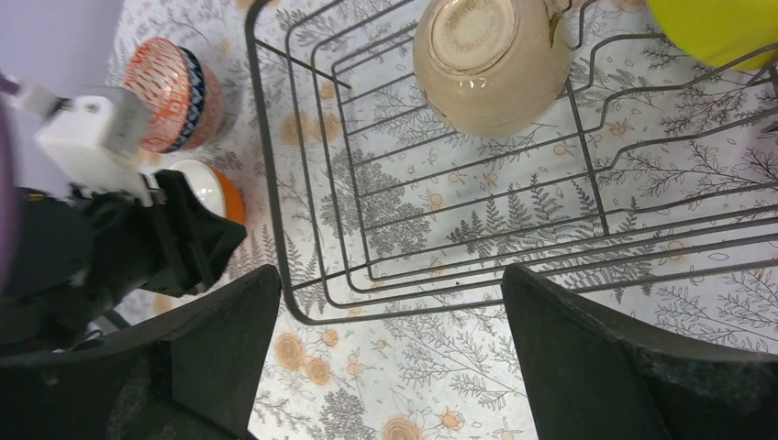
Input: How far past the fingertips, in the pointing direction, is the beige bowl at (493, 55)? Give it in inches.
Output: 6
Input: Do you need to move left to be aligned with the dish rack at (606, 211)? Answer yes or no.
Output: No.
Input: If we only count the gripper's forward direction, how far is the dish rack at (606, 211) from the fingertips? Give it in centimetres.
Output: 11
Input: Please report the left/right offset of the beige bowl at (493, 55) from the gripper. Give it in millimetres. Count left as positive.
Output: -63
